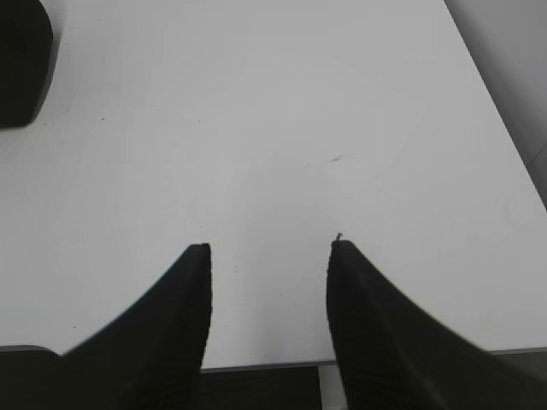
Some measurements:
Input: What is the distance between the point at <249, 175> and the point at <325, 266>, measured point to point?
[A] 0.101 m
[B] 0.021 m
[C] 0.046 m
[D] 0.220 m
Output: A
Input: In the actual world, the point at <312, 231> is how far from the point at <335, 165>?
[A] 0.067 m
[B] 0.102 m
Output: A
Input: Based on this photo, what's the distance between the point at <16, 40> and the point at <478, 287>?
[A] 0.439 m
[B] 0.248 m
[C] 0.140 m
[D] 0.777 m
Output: A
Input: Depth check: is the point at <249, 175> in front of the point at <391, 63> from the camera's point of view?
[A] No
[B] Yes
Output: B
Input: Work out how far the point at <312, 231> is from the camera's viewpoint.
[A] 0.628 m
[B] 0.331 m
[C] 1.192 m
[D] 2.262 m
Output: B
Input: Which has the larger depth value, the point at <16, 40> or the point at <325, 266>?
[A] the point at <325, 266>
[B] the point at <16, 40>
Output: B
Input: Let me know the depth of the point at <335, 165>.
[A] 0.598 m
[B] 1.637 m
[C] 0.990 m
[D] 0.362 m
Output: D
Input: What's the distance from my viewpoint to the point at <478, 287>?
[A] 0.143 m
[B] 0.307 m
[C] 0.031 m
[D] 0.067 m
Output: B
